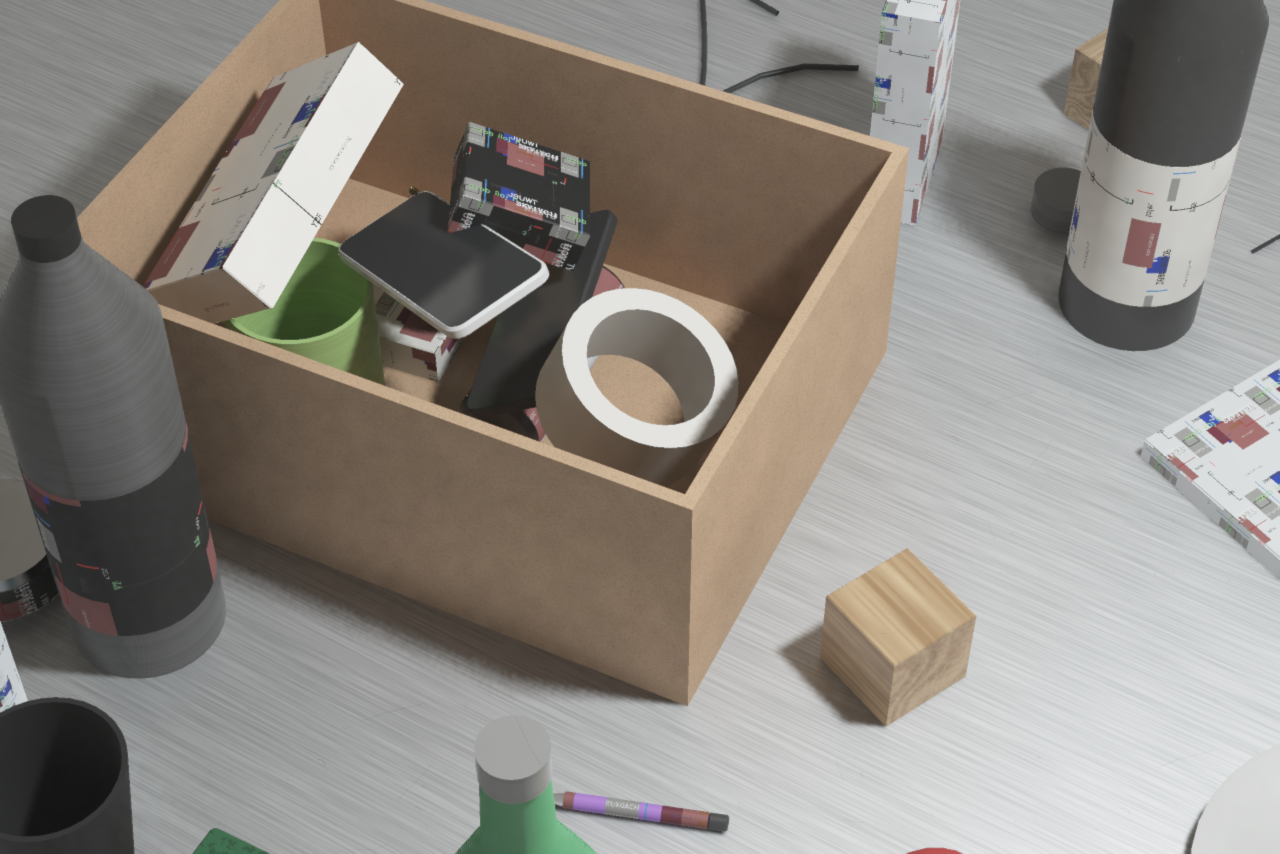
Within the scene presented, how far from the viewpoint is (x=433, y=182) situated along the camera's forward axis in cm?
152.5

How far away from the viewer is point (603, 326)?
129.5 cm

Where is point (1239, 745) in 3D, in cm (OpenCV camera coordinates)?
(32.7, 17.4, 125.8)

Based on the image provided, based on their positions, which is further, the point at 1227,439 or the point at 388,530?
the point at 1227,439

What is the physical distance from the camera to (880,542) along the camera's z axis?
1.35 meters

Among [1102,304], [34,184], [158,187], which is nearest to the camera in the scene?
[158,187]

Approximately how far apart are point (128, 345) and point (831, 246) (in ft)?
1.53

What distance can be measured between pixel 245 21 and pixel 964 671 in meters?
0.75

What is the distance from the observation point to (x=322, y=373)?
1.21 meters

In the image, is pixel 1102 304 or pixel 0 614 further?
pixel 1102 304

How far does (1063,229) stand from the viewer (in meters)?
1.52

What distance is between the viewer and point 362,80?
132.7 centimetres

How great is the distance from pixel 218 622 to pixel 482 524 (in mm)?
176

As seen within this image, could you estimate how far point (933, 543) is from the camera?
1.35 m

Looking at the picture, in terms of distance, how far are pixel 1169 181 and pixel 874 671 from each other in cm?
34.6

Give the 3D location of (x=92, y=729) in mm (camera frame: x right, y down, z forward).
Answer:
(-277, 153, 1165)

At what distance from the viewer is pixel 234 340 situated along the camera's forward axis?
122.8cm
